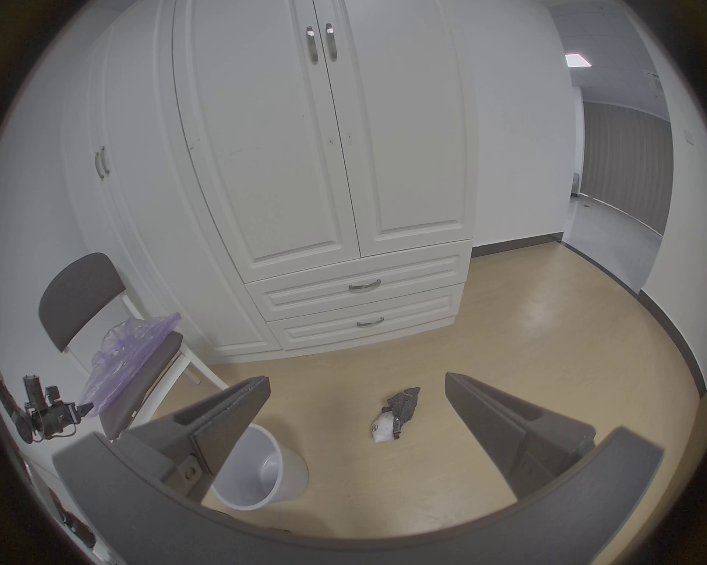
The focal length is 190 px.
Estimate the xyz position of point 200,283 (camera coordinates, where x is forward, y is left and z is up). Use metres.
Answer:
(0.567, 0.542, -0.002)

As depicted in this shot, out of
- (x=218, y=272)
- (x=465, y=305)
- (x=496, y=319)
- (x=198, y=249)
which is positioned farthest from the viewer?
(x=465, y=305)

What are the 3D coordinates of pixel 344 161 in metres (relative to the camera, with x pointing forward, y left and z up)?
(0.433, 0.024, 0.306)

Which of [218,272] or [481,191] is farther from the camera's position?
[481,191]

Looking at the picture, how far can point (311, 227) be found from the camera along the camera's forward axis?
20.44 inches

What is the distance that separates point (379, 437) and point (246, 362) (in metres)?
0.73

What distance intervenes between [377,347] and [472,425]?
0.81 metres

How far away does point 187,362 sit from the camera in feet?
1.47

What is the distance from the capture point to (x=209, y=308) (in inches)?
24.78

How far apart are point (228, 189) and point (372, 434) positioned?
2.833ft

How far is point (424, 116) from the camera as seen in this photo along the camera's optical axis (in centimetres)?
37.6

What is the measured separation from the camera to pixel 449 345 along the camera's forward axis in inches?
30.30

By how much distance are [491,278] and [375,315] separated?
899 mm

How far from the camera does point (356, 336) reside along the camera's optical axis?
793mm

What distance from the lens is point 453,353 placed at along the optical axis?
0.73m

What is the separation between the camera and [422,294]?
0.70 meters

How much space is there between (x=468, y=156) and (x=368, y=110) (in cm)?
30.9

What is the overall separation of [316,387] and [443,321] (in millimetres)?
622

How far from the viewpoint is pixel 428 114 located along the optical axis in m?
0.37

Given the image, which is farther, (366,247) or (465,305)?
(465,305)

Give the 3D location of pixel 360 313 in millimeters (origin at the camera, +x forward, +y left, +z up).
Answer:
(721, -26, -115)

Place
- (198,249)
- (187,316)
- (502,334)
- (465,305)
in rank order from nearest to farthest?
1. (198,249)
2. (187,316)
3. (502,334)
4. (465,305)
